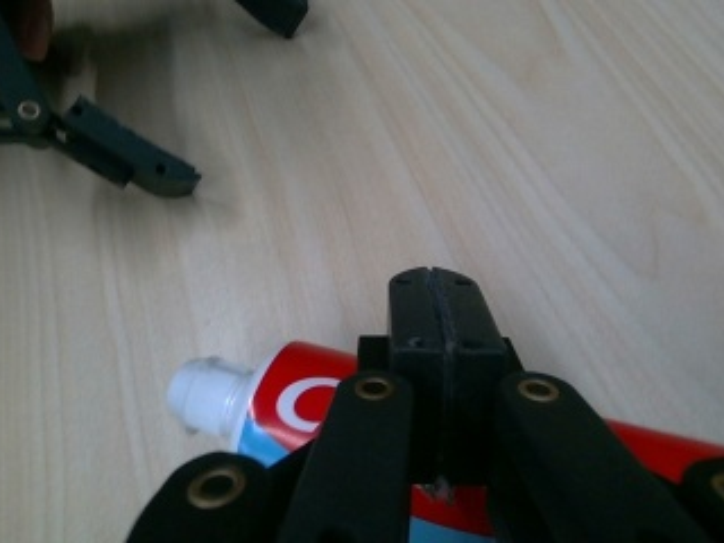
### If you stretched a string from the tube at pixel x=286, y=399 straight to pixel x=100, y=127, how long would it be, in m? Leave out the unit.
0.109

### If you stretched a string from pixel x=82, y=184 straight to pixel x=136, y=243, how long would it be, in m? Leave out the unit.
0.041

### If you stretched a string from pixel x=3, y=193 straight to pixel x=150, y=211, how long would it be, in m? Leave out the unit.
0.070

### If you stretched a string from pixel x=340, y=338 straight to pixel x=530, y=89, how long would it be, in m? Leave out the unit.
0.108

### What distance is the tube at pixel x=286, y=399 from the camera at, in m? Leave out the unit.
0.090

